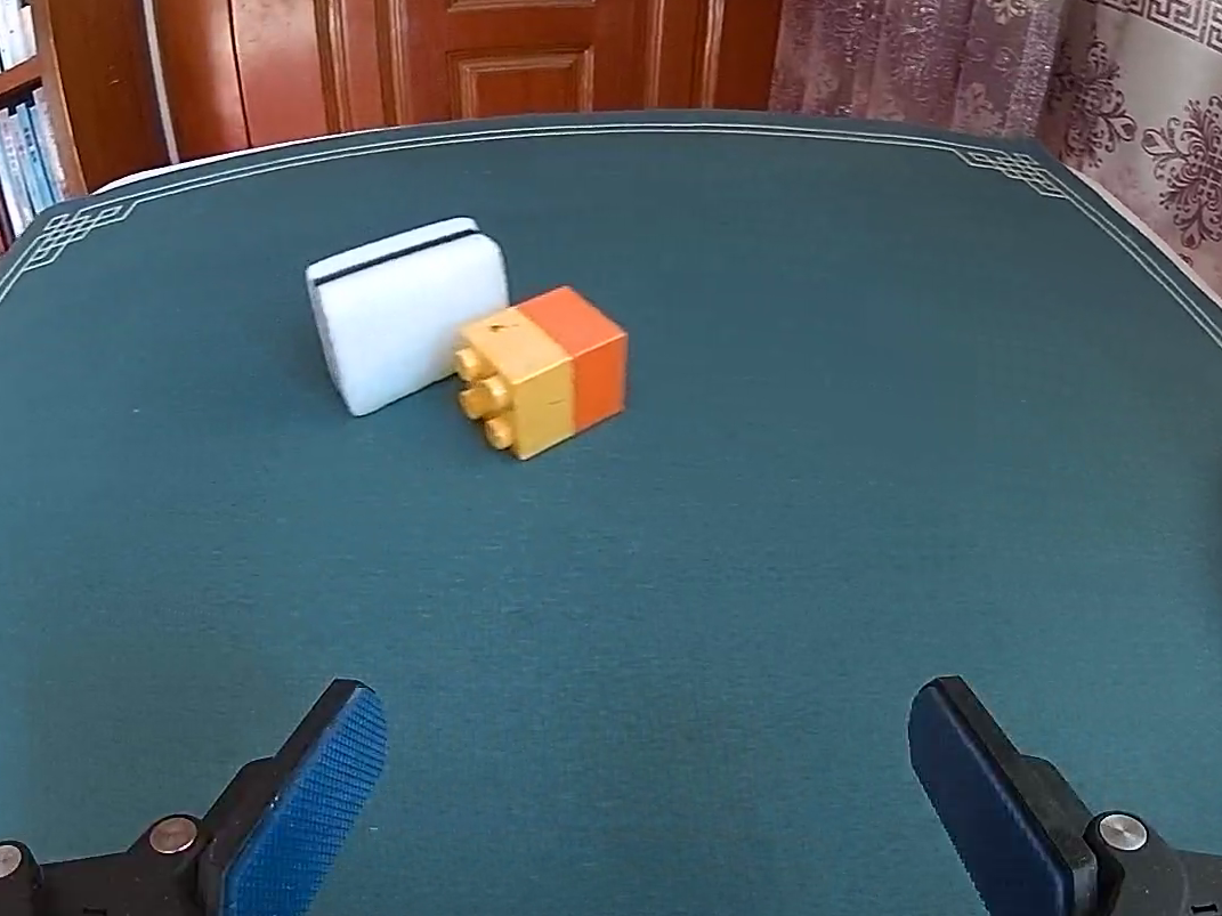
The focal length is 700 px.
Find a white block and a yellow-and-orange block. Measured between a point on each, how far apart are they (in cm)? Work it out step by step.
White block: pixel (390, 301), depth ≈ 19.5 cm
Yellow-and-orange block: pixel (542, 369), depth ≈ 18.9 cm
Offset across the image ≈ 5.4 cm
Depth offset = 19.5 - 18.9 = 0.6 cm
Straight-line distance = √(offset across the image² + depth offset²) = √(5.4² + 0.6²) = 5.4 cm
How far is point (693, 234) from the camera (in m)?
0.31
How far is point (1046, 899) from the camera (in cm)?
6.3
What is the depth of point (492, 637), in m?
0.17
